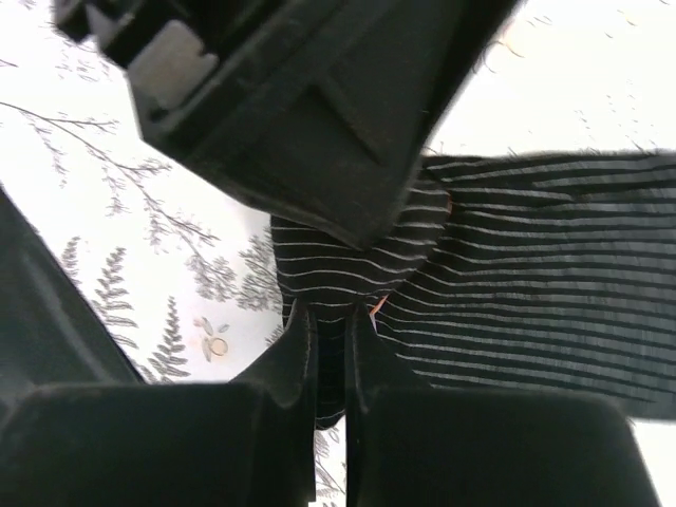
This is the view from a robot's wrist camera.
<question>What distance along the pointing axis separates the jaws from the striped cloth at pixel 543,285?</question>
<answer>It's 7 millimeters.</answer>
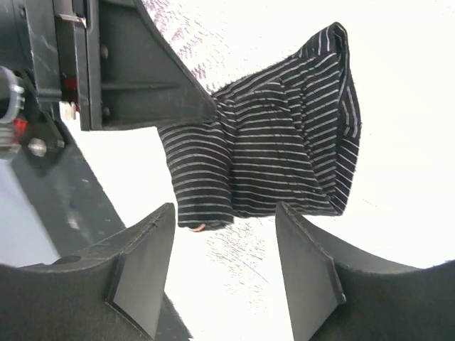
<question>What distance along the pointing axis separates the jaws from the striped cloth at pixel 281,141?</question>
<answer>It's 51 millimeters.</answer>
